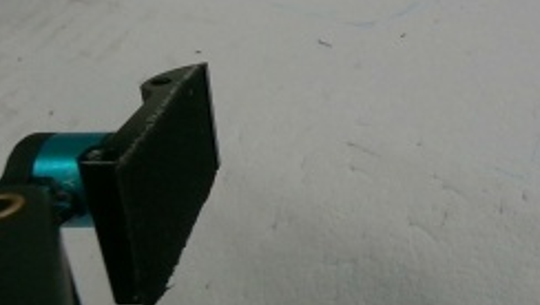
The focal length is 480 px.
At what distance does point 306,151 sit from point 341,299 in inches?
2.25

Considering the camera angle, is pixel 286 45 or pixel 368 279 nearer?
pixel 368 279

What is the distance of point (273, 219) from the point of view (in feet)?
0.546

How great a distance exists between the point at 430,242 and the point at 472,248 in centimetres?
1.3

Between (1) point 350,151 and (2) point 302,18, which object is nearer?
(1) point 350,151

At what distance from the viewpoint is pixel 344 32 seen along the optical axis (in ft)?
0.717

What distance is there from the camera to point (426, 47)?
0.674ft

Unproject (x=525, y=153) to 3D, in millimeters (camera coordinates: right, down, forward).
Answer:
(94, 1, 166)

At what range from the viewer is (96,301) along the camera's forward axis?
0.160 m

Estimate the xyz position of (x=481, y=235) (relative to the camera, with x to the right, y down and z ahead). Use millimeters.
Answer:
(69, 27, 151)

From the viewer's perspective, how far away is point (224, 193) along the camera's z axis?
0.176m

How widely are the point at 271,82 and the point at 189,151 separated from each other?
11.1 centimetres

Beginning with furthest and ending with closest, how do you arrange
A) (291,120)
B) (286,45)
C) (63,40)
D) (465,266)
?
(63,40)
(286,45)
(291,120)
(465,266)

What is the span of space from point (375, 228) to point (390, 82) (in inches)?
2.67

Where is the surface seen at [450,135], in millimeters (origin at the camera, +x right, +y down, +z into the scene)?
(69, -6, 175)

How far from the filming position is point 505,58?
19.4 centimetres

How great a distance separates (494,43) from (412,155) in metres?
0.075

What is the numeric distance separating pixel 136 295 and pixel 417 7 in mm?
192

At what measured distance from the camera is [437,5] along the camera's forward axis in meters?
0.221

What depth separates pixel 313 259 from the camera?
156mm

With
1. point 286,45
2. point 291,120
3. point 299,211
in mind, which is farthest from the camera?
point 286,45

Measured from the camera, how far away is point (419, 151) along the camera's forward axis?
174 mm

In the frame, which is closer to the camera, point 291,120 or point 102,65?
point 291,120
